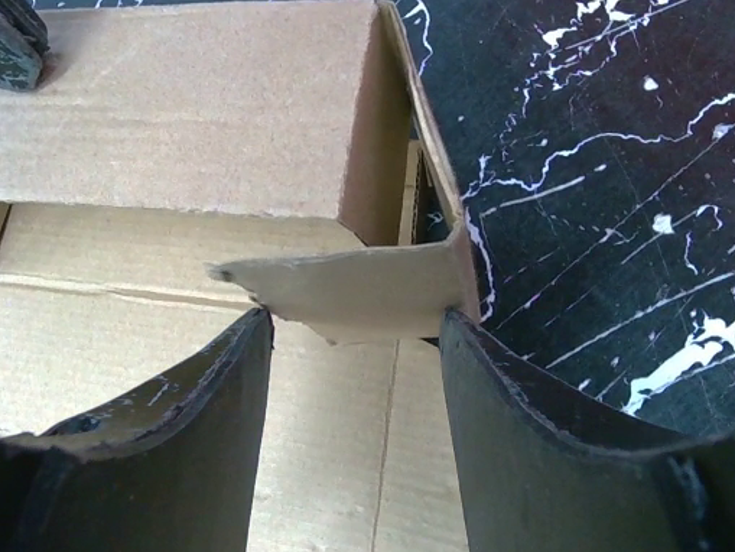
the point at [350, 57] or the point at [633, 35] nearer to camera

the point at [350, 57]

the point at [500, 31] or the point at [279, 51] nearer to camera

the point at [279, 51]

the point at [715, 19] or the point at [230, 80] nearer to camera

the point at [230, 80]

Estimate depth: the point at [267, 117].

11.0 cm

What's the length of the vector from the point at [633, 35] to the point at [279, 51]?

13.9 cm

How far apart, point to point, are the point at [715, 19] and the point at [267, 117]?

16.6 cm

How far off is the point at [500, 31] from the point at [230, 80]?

12.6 cm

